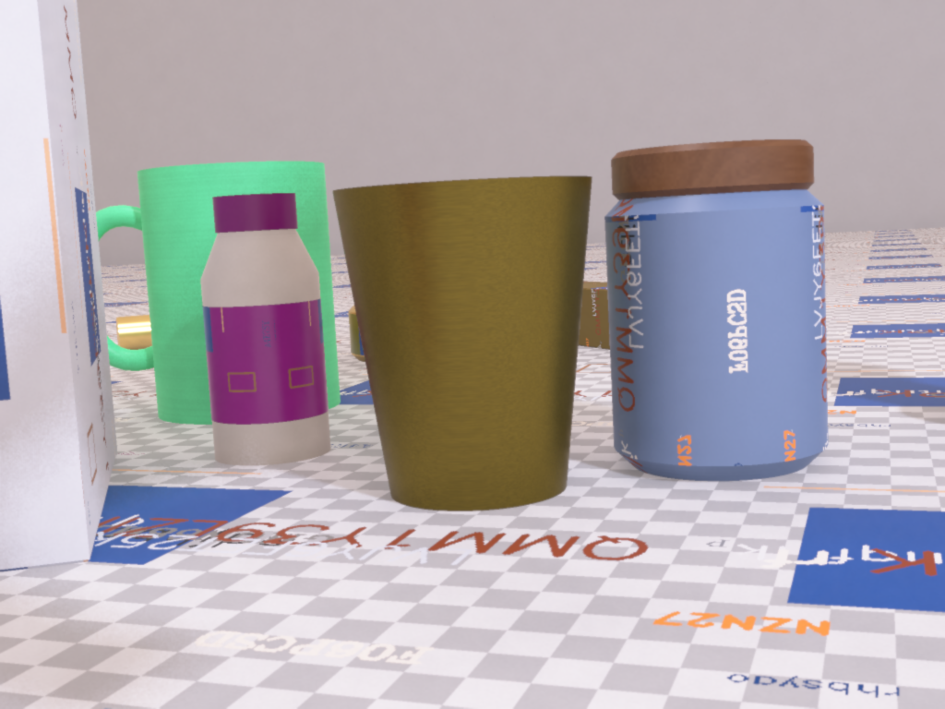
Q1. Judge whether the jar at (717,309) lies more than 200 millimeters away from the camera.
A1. yes

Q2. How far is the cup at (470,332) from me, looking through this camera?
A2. approx. 317 millimeters

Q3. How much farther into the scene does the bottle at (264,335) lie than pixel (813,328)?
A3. approx. 57 millimeters

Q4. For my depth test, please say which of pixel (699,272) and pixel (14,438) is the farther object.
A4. pixel (699,272)

